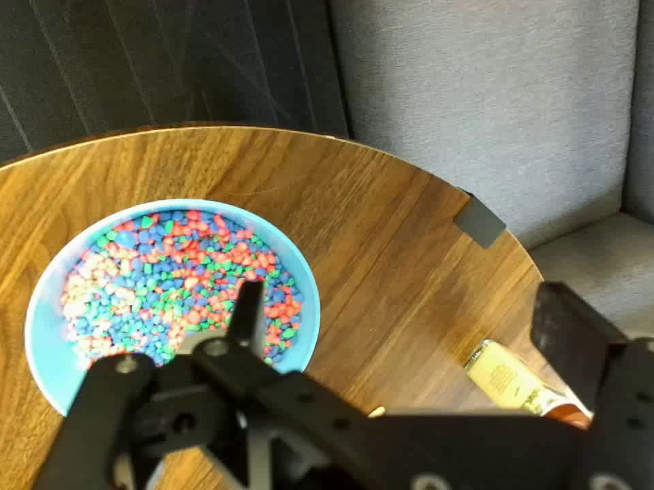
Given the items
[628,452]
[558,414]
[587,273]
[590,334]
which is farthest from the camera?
[587,273]

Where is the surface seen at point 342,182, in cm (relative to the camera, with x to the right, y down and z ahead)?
(1.1, -4.7, 37.5)

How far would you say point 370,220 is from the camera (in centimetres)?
39.6

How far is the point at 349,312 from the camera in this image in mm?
426

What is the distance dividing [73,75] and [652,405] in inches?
51.32

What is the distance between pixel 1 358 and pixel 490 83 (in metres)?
0.965

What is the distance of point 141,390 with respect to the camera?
97 mm

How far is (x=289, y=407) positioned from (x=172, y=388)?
0.035 m

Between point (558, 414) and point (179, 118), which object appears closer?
point (558, 414)

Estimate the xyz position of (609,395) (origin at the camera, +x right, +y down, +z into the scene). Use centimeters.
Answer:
(5.1, 2.7, 9.3)

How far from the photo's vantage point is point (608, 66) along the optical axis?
1092 mm

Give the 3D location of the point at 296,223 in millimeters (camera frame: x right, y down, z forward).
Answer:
(-23, -16, 375)

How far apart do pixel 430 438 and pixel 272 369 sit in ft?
0.109

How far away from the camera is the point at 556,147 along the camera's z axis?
1134 millimetres

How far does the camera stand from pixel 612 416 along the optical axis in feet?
0.287

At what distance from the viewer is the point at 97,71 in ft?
3.775

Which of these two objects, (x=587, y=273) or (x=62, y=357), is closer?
(x=62, y=357)

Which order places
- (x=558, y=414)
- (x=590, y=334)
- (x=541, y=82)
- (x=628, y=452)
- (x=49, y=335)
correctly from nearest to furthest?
(x=628, y=452) < (x=590, y=334) < (x=49, y=335) < (x=558, y=414) < (x=541, y=82)

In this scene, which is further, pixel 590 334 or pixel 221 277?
pixel 221 277

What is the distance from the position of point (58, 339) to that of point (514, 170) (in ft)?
3.381

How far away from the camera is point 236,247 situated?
1.087 feet

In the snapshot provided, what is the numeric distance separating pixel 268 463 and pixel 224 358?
24mm

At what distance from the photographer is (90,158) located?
1.014 feet
